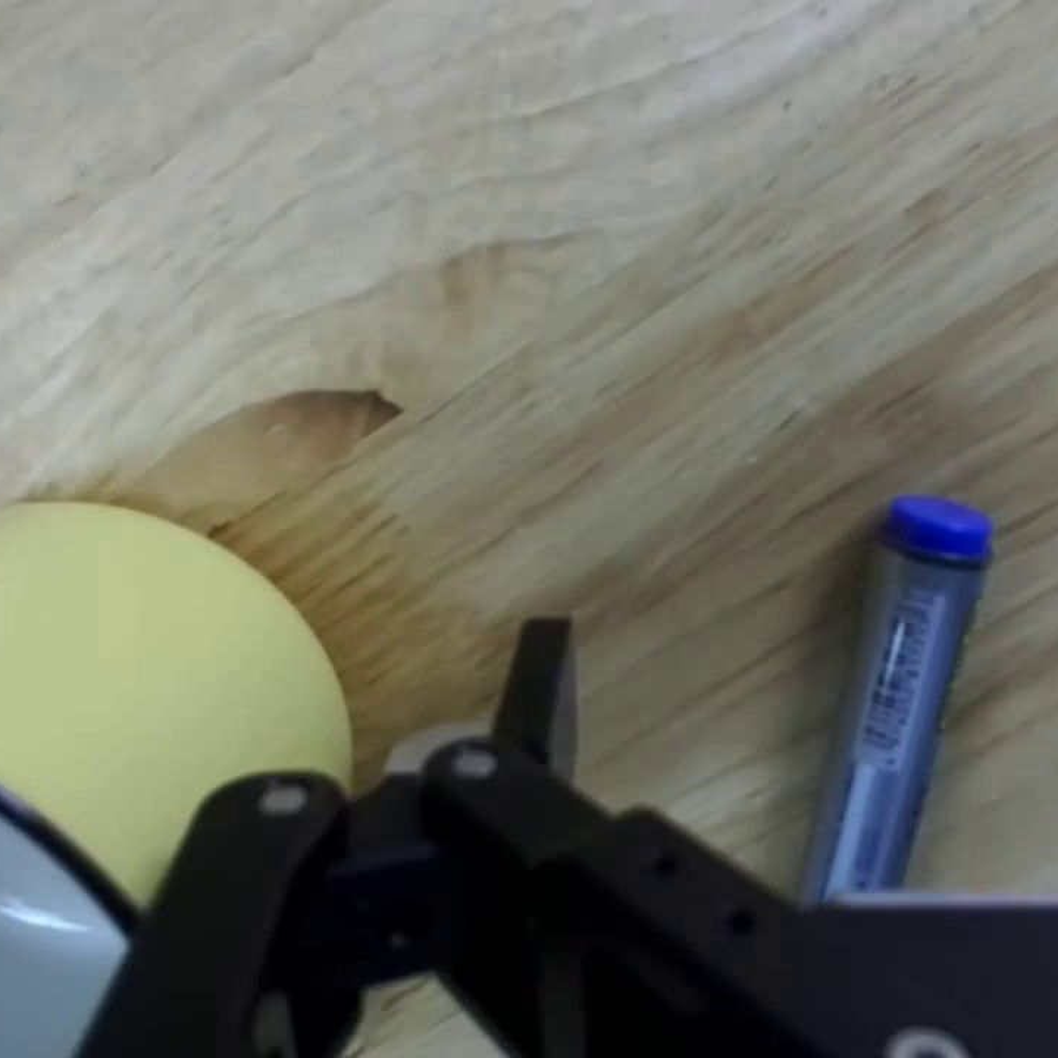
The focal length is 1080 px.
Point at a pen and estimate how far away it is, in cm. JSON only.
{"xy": [894, 706], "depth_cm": 17.8}
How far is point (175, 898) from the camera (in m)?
0.094
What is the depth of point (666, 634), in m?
0.191
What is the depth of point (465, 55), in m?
0.163
